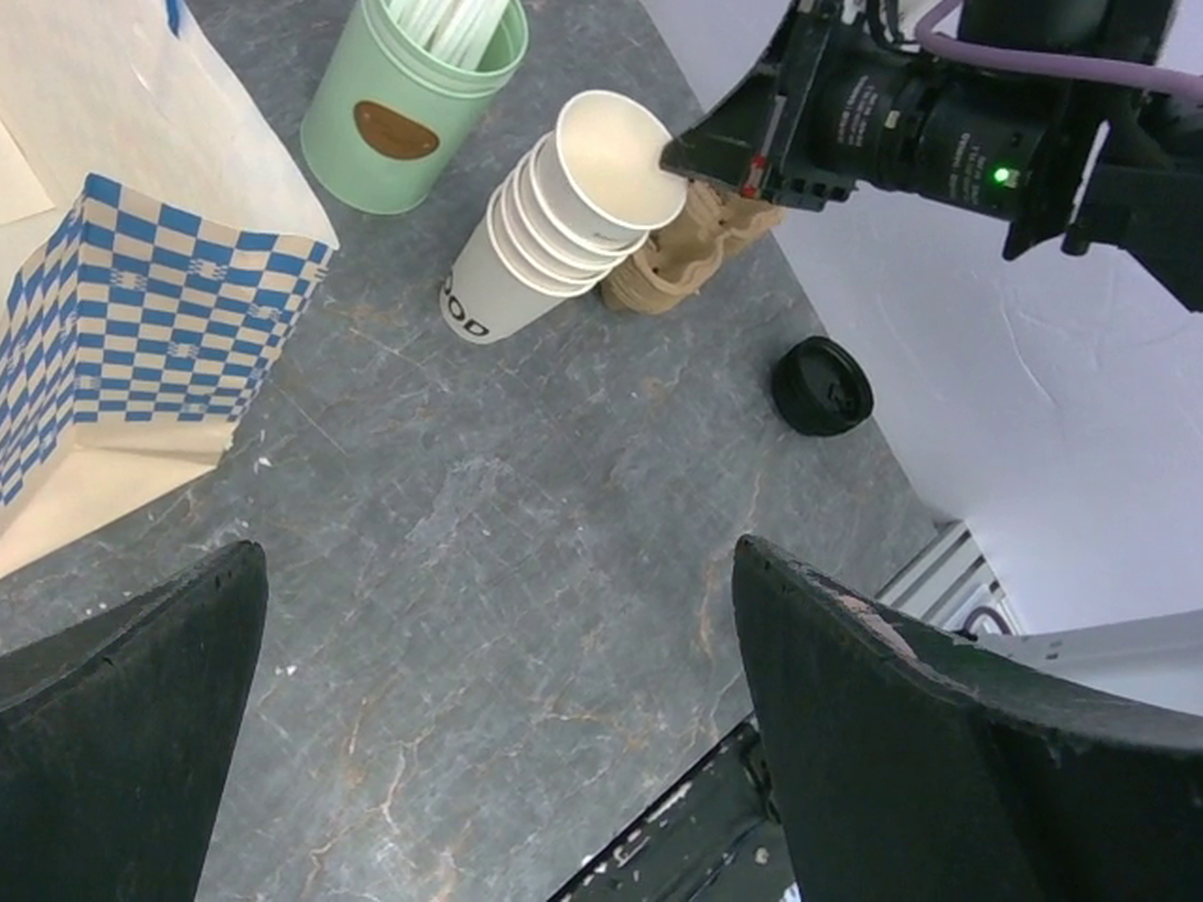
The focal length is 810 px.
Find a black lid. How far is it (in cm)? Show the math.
Pixel: (822, 389)
Opposite edges: (792, 348), (847, 431)
Apparent span = √((847 - 792)² + (431 - 348)²) = 100 px
True span ≈ 9.1 cm
Depth = focal length × true span / apparent span = 810 × 9.1 / 100 = 73.7 cm
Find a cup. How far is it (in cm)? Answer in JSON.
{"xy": [606, 186], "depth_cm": 48.2}
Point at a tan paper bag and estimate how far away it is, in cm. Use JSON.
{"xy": [14, 207], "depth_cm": 48.1}
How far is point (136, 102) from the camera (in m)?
0.316
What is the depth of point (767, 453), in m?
0.734
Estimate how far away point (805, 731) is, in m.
0.111
